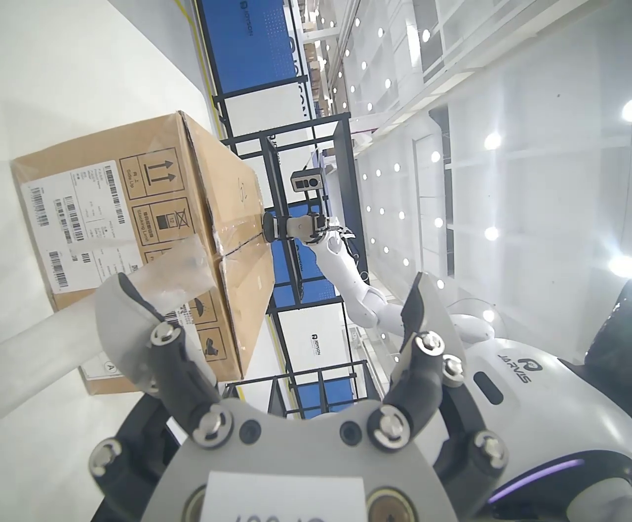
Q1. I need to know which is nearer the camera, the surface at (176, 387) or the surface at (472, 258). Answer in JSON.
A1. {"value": "surface at (176, 387)"}

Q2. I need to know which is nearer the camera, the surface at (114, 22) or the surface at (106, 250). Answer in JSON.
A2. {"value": "surface at (106, 250)"}

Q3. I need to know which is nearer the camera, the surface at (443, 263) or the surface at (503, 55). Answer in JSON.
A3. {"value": "surface at (503, 55)"}

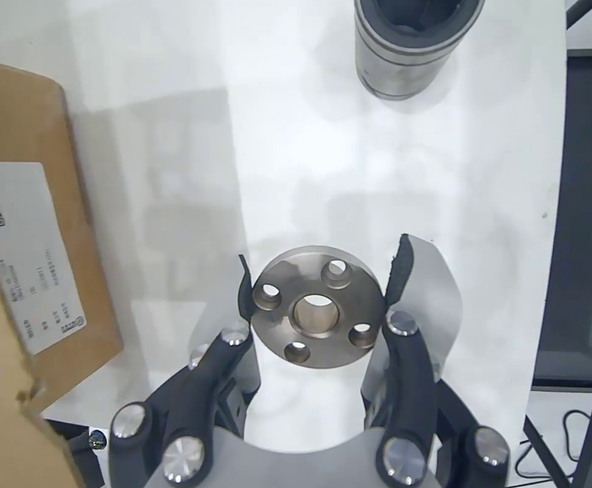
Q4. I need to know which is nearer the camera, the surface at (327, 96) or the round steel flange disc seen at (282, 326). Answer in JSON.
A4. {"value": "round steel flange disc seen at (282, 326)"}

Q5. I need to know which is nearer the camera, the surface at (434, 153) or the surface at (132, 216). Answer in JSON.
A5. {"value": "surface at (434, 153)"}

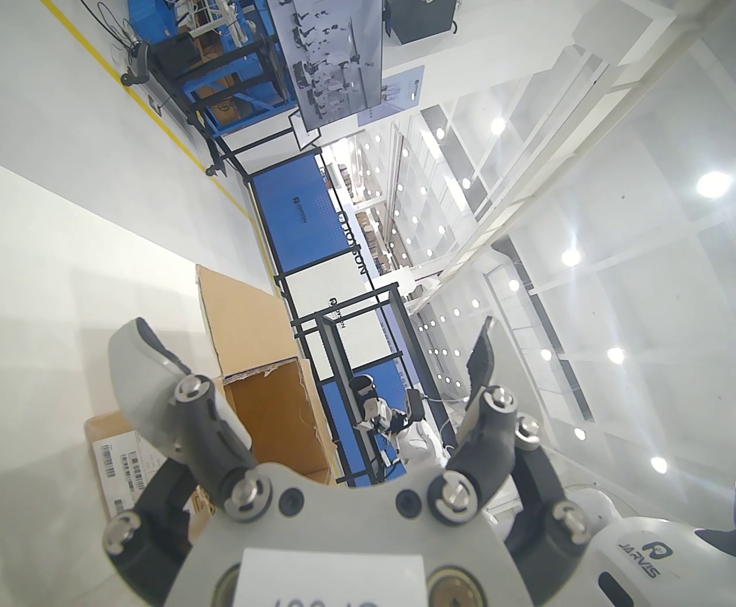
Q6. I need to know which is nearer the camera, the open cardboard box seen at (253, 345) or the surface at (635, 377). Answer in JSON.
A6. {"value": "open cardboard box seen at (253, 345)"}

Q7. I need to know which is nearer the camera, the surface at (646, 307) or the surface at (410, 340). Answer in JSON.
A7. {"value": "surface at (410, 340)"}

